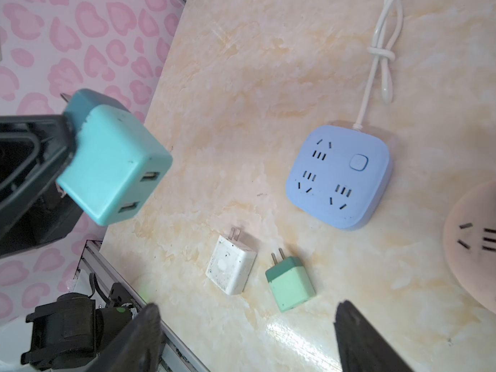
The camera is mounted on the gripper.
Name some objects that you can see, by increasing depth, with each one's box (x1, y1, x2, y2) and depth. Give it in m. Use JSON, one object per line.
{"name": "green usb charger", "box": [265, 248, 316, 312], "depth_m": 0.263}
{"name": "white usb charger", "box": [205, 228, 256, 295], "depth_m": 0.314}

